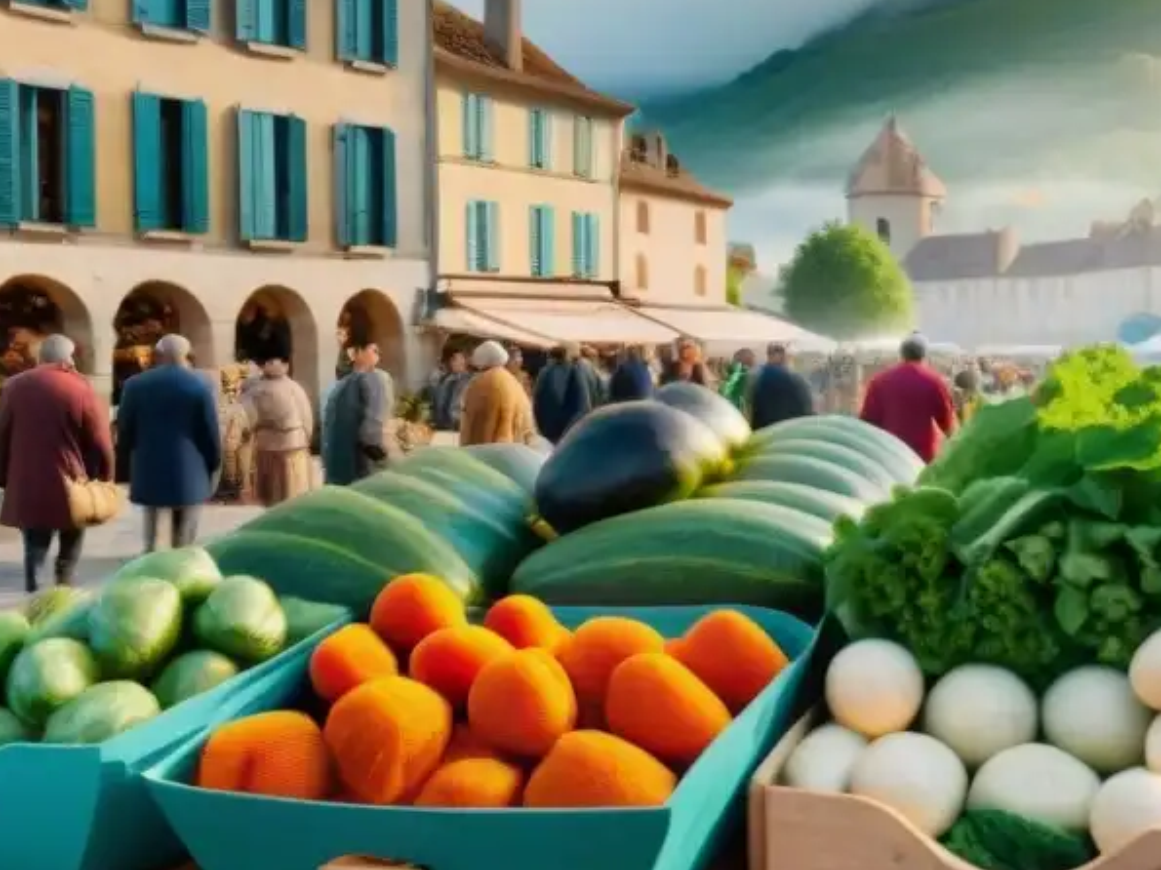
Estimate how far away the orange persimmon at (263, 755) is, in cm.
250.2
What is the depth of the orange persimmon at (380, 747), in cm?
245.1
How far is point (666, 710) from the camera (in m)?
2.56
